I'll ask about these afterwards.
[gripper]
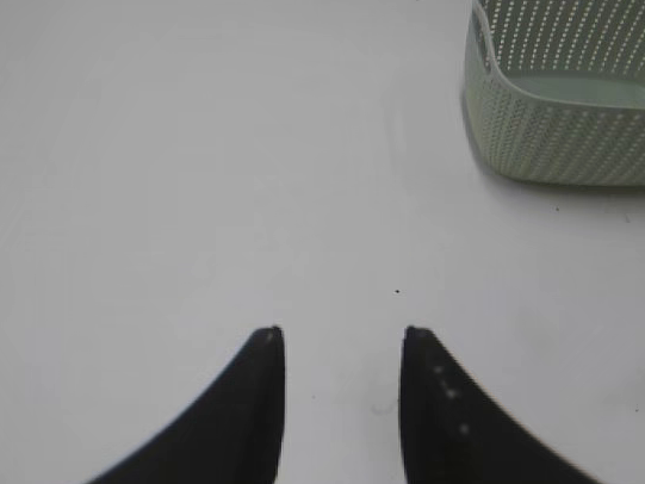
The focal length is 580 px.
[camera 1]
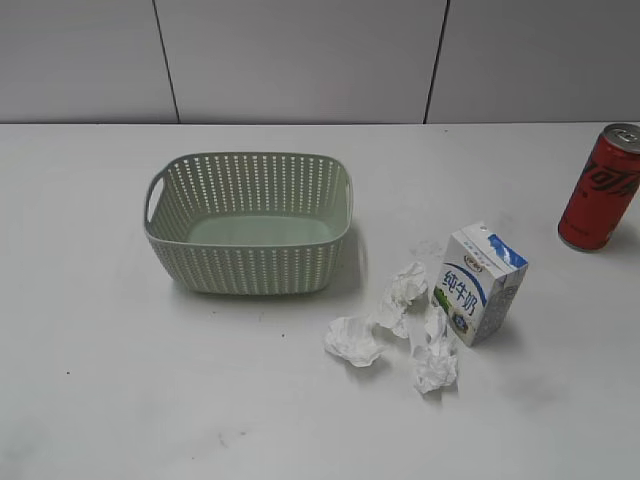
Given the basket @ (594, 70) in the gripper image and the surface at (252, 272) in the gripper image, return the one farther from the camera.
basket @ (594, 70) in the gripper image
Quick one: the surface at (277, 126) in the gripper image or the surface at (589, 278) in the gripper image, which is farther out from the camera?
surface at (277, 126) in the gripper image
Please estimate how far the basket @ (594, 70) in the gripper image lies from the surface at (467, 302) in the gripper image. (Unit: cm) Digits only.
26
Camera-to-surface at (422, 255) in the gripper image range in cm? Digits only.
38
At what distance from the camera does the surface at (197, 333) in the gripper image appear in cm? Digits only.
34
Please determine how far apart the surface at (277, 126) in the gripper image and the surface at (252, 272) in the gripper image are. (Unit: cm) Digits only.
13
